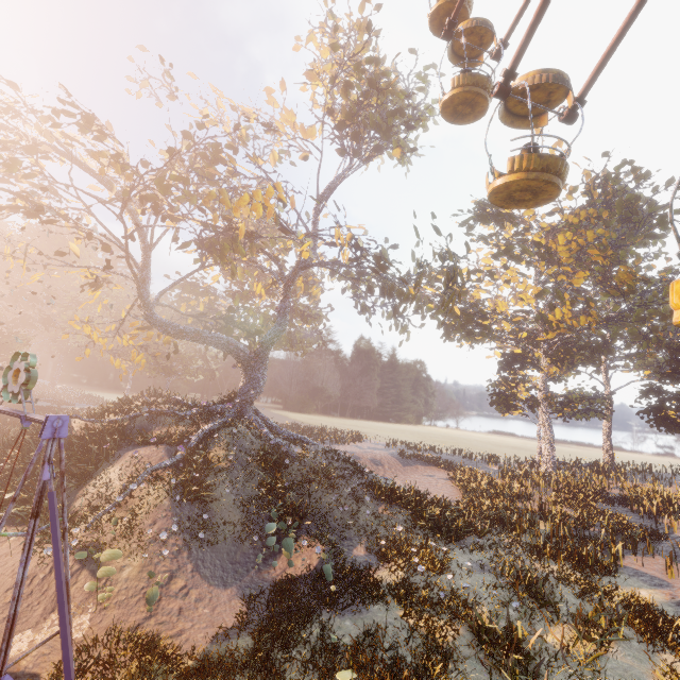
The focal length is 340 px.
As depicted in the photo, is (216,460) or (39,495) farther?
(216,460)

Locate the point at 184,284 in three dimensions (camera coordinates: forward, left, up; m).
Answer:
(44.75, 20.49, 7.34)

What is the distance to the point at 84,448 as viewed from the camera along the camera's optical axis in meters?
17.9

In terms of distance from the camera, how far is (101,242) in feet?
66.1

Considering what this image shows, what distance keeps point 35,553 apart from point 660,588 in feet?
79.0

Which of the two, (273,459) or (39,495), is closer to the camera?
(39,495)

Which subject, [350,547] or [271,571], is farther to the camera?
[350,547]

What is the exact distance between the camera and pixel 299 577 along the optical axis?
1301cm

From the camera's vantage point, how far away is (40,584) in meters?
11.3

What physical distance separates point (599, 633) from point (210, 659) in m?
11.6

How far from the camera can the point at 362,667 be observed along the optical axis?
29.2 ft

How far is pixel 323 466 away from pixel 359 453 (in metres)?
17.5

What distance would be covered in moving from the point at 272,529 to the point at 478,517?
13.3m

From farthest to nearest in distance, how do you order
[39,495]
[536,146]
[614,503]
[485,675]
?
[614,503]
[485,675]
[536,146]
[39,495]

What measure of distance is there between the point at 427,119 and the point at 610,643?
2975cm

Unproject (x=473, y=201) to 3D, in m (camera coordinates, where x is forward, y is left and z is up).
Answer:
(41.50, -16.28, 16.92)

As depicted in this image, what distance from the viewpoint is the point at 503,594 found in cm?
1232

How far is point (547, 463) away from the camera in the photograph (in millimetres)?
31609

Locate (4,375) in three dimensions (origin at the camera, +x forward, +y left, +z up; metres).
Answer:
(7.61, 7.50, -0.80)

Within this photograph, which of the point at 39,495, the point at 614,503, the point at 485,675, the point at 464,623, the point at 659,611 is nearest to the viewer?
the point at 39,495

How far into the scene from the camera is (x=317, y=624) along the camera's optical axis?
10.9 meters

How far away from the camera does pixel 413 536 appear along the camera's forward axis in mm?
15891

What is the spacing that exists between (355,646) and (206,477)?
10084 millimetres
